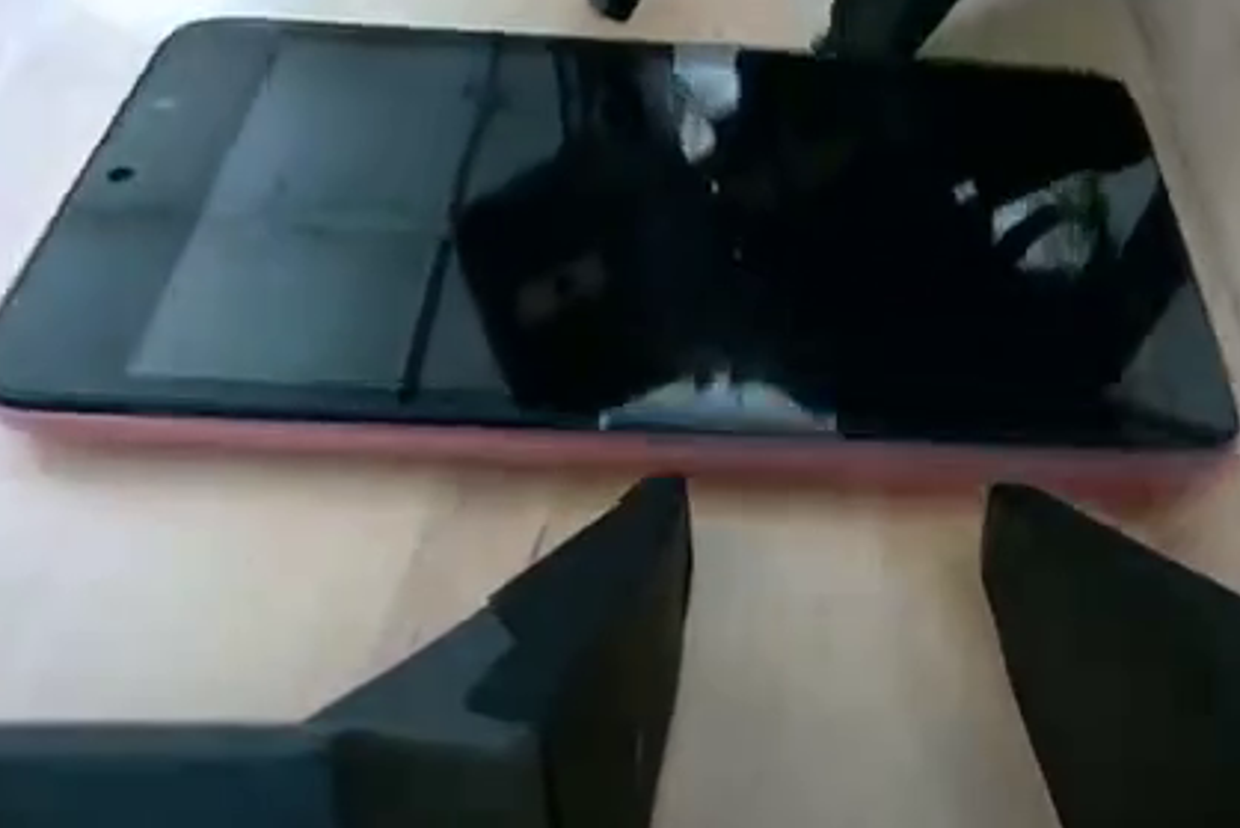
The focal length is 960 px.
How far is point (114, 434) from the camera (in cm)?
10.8
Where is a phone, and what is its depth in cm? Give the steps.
Position in the image: (535, 247)
Edge pixels: (56, 222), (1193, 283)
Span in pixels = √((1193 - 56)² + (283 - 222)²) = 1139 px
Physical span ≈ 14.5 cm
Distance = focal length × physical span / span in pixels = 960 × 14.5 / 1139 = 12.2 cm
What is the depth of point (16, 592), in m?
0.099
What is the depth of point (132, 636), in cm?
9.7
